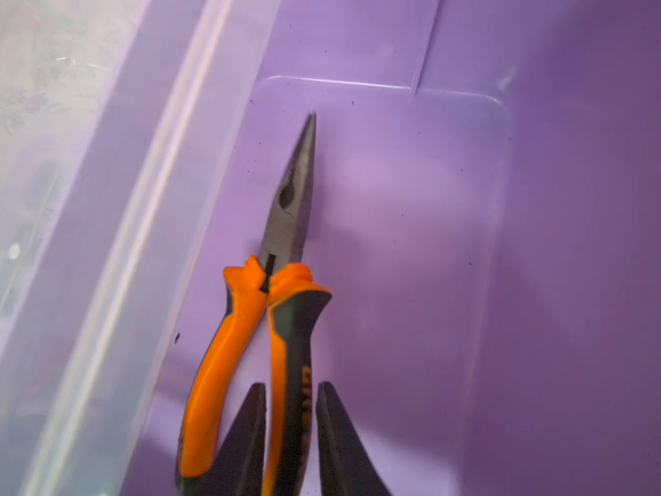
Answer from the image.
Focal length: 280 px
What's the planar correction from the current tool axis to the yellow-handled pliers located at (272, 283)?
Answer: 0.6 cm left / 3.1 cm up.
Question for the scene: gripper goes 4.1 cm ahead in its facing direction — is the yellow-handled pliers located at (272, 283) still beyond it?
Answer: No.
